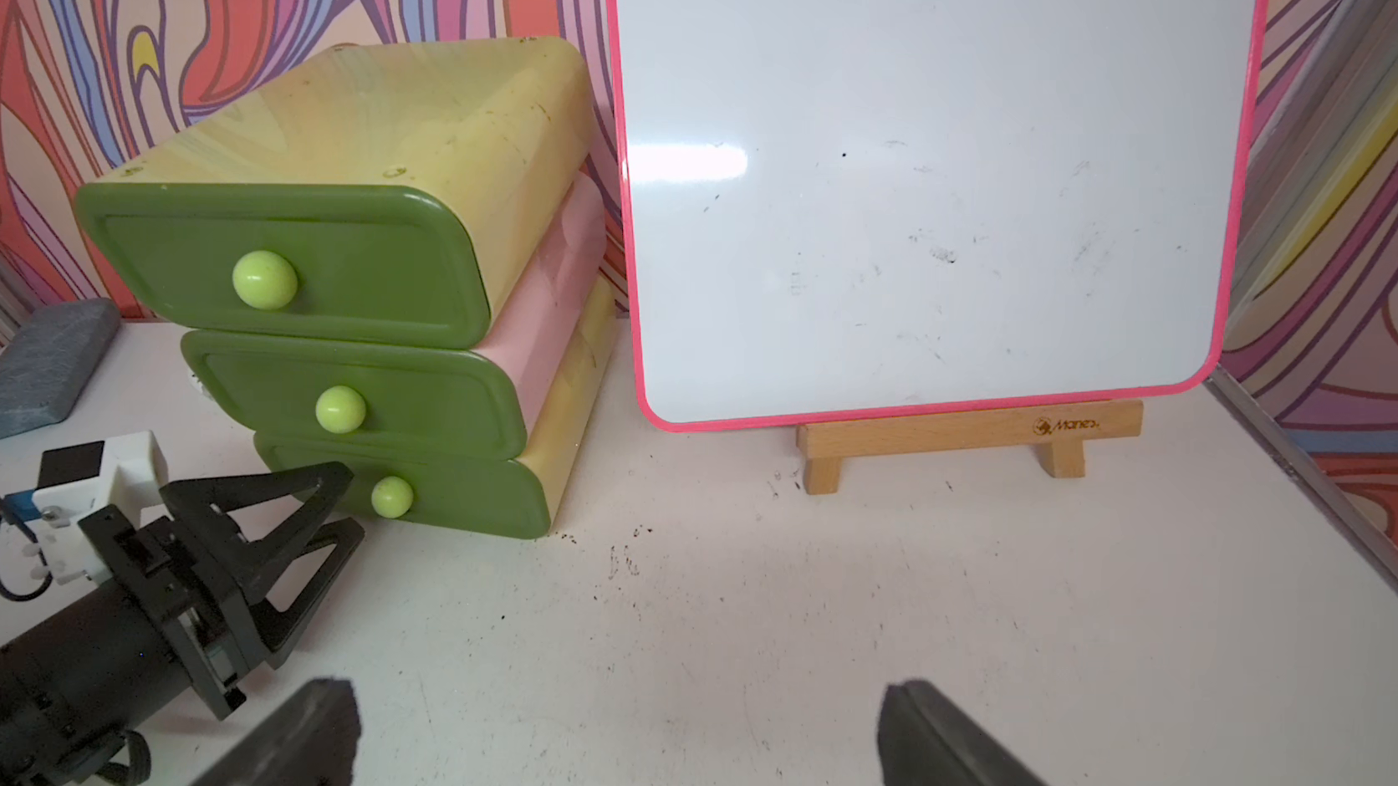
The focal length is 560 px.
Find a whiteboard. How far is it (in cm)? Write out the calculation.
Pixel: (936, 89)
Endpoints: (621, 161), (1245, 161)
Span in pixels = 1245 − 621 = 624 px
True span ≈ 35.0 cm
Depth = focal length × true span / span in pixels = 560 × 35.0 / 624 = 31.4 cm
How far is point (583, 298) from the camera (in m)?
0.373
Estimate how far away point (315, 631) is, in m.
0.339
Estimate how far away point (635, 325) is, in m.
0.343
